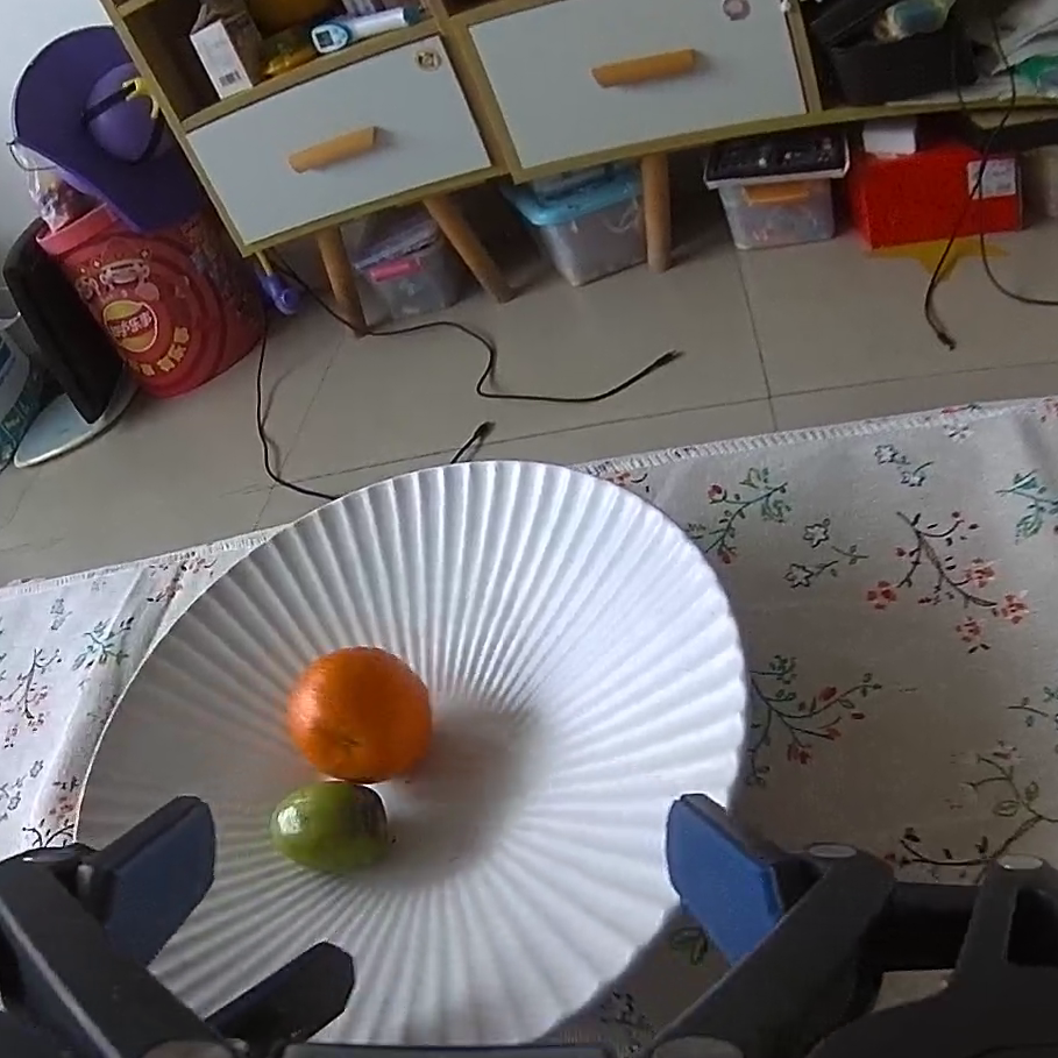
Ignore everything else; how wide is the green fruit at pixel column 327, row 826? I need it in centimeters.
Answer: 3.4 cm
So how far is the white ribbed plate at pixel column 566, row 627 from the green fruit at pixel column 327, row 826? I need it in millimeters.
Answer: 92 mm
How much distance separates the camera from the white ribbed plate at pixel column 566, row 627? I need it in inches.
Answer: 10.2 in
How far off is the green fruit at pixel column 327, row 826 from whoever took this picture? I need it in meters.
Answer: 0.241 m
